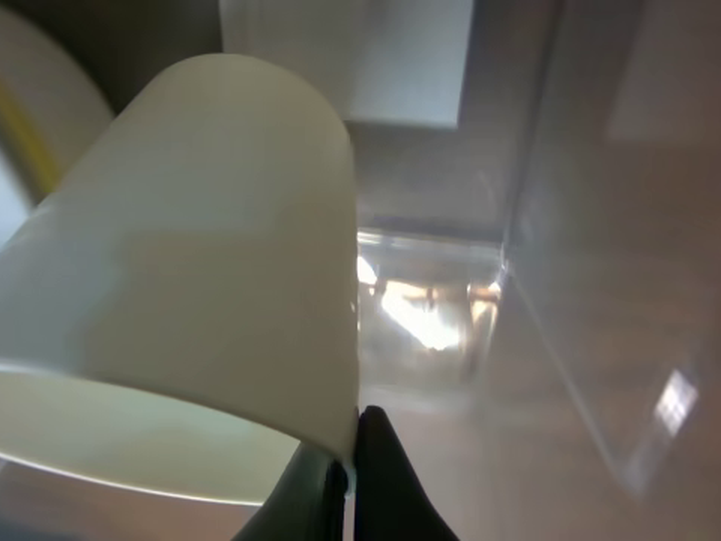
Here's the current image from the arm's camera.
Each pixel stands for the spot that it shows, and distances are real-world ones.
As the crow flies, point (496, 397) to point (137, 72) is 176 mm.
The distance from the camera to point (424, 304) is 181 mm.
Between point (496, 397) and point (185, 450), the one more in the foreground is point (185, 450).
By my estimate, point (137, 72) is 150 mm from the camera.
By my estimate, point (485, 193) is 157 mm from the camera.
